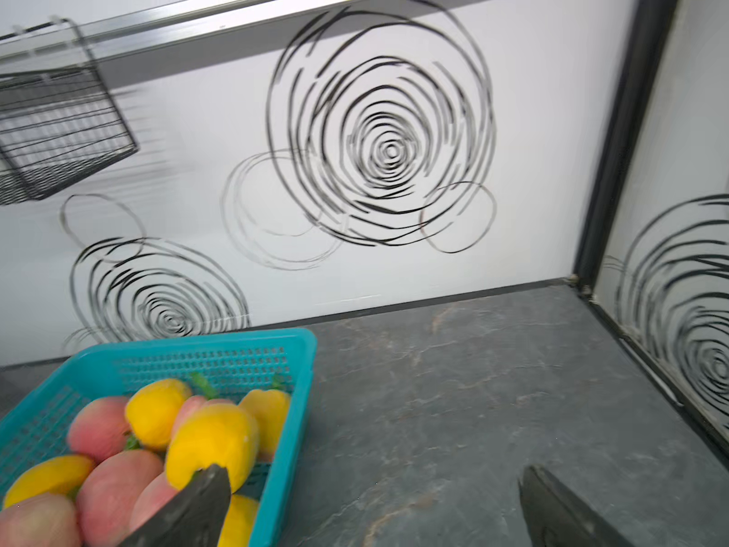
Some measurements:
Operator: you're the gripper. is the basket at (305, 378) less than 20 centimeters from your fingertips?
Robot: No
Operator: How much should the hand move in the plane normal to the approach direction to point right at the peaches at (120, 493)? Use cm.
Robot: 25.8 centimeters left / 23.0 centimeters down
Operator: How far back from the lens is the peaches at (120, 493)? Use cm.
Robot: Around 30.2 centimeters
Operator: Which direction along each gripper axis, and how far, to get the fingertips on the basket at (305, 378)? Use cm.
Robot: 8.0 centimeters left / 14.8 centimeters down / 17.8 centimeters forward
